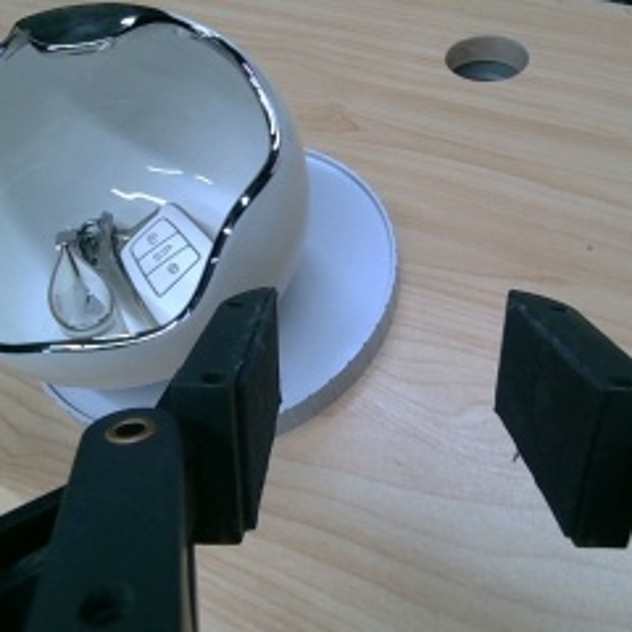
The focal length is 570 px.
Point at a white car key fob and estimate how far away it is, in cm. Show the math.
Pixel: (164, 254)
Opposite edges: (137, 291), (198, 230)
Span in the image = √((198 − 137)² + (291 − 230)²) = 86 px
True span ≈ 3.5 cm
Distance = focal length × true span ÷ span in the image = 570 × 3.5 ÷ 86 = 23.2 cm
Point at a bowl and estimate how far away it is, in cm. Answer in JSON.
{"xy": [98, 206], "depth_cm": 24.5}
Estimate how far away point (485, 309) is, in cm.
24.5
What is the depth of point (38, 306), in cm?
22.9
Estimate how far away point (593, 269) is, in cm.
25.1
